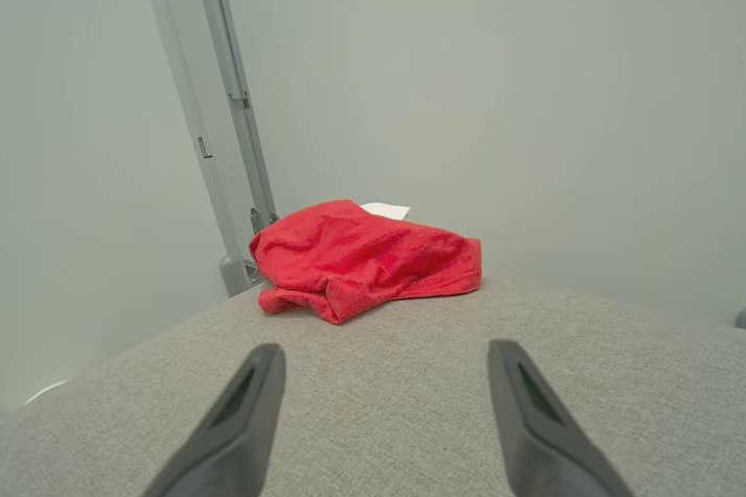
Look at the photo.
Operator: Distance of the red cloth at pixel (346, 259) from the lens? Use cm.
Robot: 47.6 centimeters
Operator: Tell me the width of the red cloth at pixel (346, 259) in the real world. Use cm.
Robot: 17.5 centimeters
